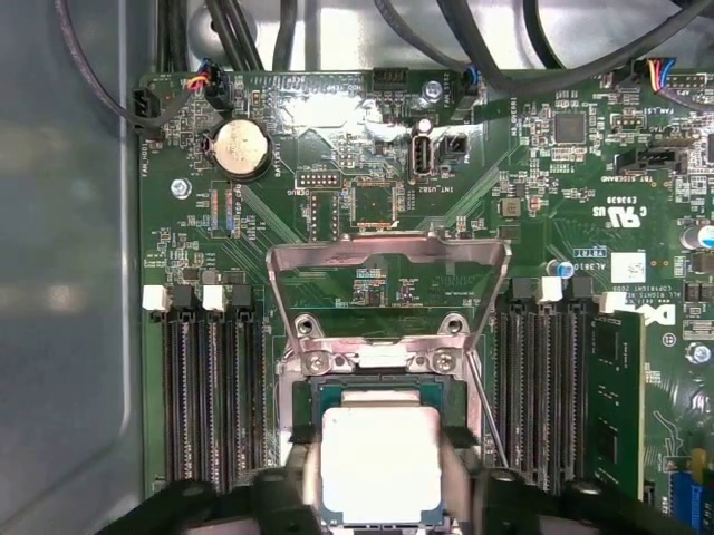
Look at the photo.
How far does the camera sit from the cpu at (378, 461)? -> ~5.8 in
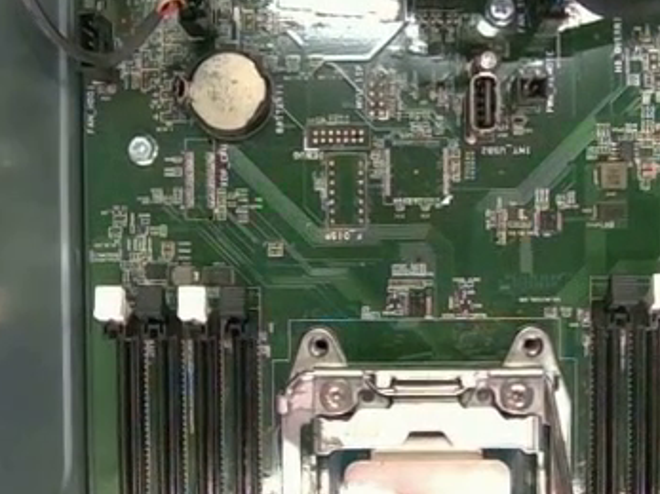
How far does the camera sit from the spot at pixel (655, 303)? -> ~6.9 in
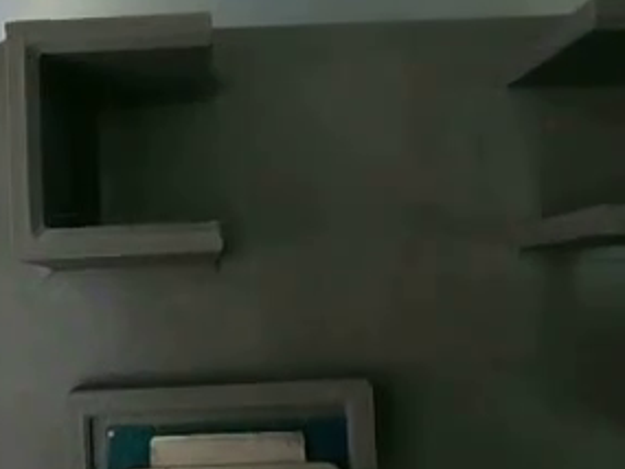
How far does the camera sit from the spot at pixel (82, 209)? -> ~6.2 in
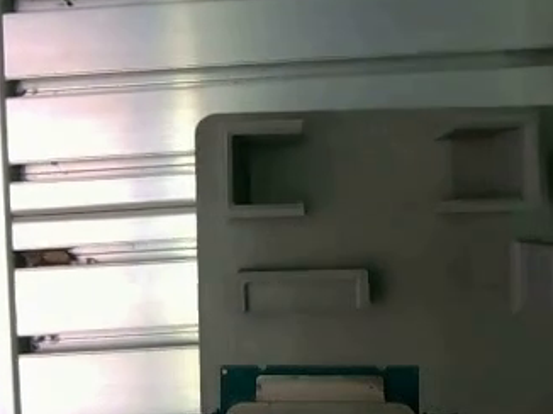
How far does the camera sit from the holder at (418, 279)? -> ~11.9 in
